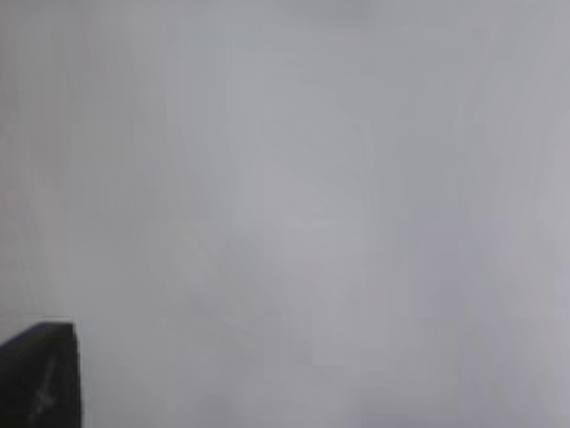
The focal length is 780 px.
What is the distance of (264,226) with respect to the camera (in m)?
0.29

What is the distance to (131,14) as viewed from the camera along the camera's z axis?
26.3 cm

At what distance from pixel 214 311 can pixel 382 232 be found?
0.07 meters

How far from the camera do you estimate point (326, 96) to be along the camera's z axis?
0.866 feet

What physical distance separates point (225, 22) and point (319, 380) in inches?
5.54

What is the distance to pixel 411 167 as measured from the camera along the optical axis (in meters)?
0.27

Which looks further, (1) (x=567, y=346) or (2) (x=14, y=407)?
(1) (x=567, y=346)

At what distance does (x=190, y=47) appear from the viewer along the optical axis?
264 mm

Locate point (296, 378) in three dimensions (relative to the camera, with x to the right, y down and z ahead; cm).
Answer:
(0.5, 6.4, 30.8)

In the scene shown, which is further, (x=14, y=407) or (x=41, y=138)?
(x=41, y=138)

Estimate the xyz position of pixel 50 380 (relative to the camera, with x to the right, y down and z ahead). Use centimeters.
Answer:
(-3.2, 2.3, 11.4)

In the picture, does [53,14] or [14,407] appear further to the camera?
[53,14]

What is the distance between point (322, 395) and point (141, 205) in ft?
0.33

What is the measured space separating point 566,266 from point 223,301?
128mm

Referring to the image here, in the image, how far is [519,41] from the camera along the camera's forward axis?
0.807 feet

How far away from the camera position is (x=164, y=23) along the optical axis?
26.2cm

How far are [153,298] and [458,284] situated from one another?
115 mm

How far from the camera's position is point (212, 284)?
0.977 ft

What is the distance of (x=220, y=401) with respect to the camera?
31.6 cm

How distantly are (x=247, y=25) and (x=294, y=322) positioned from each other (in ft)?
0.37

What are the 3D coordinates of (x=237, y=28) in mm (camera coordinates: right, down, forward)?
(-16, -62, 259)
